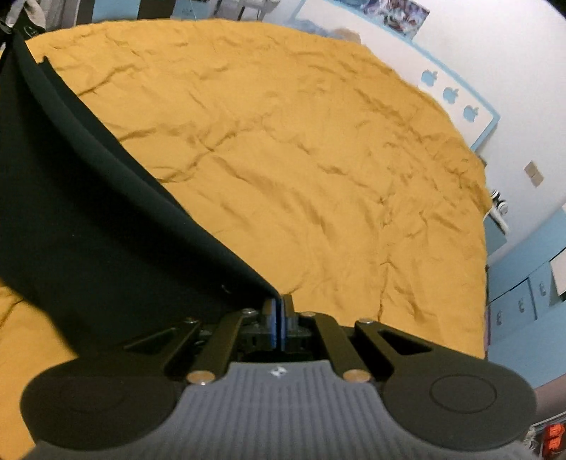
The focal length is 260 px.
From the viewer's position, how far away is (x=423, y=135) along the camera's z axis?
0.931 metres

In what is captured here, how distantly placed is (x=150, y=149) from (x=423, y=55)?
159.4 centimetres

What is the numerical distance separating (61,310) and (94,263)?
0.203 ft

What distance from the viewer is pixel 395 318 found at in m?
0.344

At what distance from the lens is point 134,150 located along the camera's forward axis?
0.326 meters

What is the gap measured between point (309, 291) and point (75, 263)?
274 millimetres

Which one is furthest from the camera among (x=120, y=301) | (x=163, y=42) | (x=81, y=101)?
(x=163, y=42)

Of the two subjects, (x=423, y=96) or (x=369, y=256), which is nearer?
(x=369, y=256)

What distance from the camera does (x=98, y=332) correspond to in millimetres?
192

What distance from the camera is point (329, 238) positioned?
0.385m

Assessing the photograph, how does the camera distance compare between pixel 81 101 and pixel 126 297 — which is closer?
pixel 126 297

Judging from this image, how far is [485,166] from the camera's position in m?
1.233

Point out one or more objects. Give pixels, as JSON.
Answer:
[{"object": "bedspread", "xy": [300, 159]}, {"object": "pants", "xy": [88, 212]}]

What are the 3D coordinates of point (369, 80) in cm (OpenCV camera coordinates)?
(40.8, -73.0, 102.5)

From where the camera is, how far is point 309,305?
313 millimetres

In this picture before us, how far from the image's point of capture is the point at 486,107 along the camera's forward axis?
1039 mm

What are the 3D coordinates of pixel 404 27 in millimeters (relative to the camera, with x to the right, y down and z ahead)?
(745, -1275, 1088)

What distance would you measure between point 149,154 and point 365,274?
0.360m
